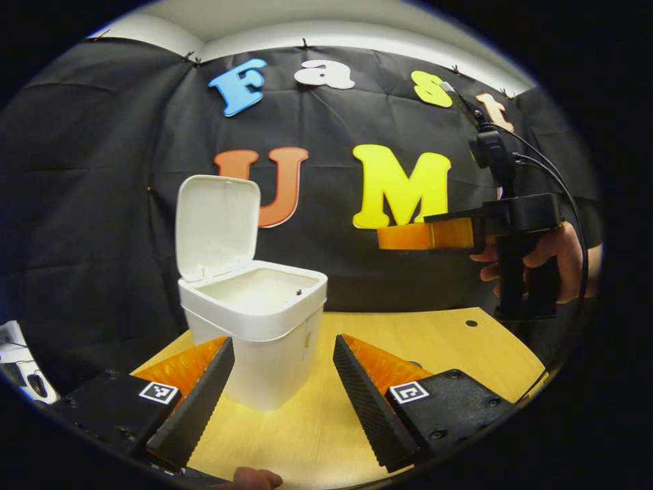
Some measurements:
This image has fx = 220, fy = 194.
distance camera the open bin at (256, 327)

8.4 in

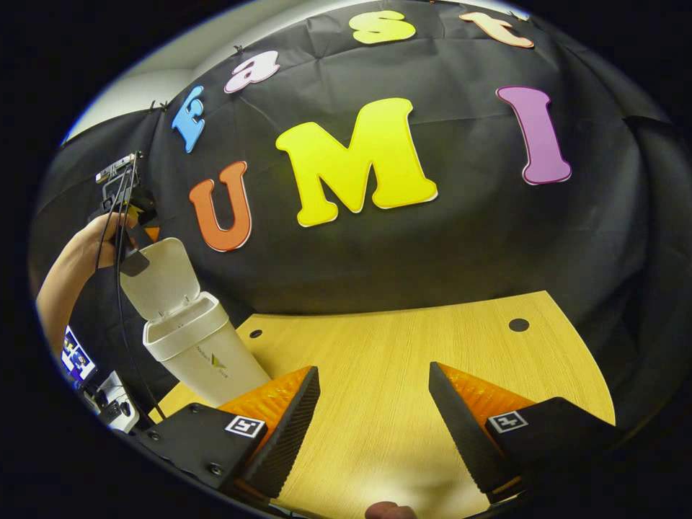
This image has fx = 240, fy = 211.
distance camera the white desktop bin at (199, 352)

12.8 in

